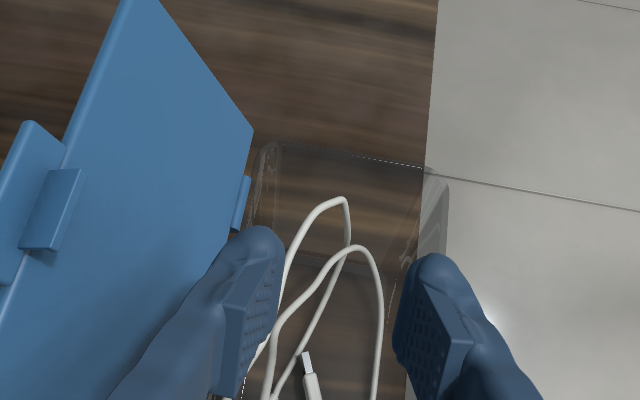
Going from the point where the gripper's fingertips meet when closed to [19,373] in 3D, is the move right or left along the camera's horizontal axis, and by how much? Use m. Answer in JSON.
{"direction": "left", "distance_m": 0.077}

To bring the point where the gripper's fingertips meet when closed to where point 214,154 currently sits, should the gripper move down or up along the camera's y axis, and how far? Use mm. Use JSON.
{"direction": "up", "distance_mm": 44}

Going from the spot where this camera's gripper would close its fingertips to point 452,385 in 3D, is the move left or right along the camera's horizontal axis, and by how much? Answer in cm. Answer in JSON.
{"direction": "right", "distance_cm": 2.5}

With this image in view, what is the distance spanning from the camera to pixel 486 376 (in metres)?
0.128

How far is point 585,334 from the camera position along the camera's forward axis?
45.79 inches

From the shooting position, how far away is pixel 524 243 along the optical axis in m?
1.240

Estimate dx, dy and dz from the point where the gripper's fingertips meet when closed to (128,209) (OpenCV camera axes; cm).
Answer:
(-6.4, -2.4, 0.7)

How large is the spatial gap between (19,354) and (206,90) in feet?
0.381

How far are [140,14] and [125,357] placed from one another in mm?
106

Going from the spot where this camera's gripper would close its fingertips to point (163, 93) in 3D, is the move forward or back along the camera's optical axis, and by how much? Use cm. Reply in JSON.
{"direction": "forward", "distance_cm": 2.5}

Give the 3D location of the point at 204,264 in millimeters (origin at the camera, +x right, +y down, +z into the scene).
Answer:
(-42, 24, 220)

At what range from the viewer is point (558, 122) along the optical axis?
1.387m

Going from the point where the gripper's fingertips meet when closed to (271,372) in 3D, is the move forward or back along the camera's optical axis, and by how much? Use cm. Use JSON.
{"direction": "forward", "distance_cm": 7.2}

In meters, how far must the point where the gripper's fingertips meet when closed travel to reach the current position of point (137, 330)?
0.064

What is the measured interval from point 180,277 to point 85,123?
0.211 ft

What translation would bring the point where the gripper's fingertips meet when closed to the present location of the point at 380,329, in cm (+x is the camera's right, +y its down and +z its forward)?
(2.9, 4.8, 17.3)

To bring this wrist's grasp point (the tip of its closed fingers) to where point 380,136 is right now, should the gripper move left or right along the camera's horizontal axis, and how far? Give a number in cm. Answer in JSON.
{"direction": "right", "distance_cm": 3.7}

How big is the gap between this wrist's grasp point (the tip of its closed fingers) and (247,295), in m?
0.042

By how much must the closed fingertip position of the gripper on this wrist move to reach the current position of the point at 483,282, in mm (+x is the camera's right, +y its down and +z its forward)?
(318, 137, 1018)

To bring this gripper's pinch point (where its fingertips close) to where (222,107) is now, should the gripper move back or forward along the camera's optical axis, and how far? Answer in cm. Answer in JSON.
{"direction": "forward", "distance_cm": 6.1}
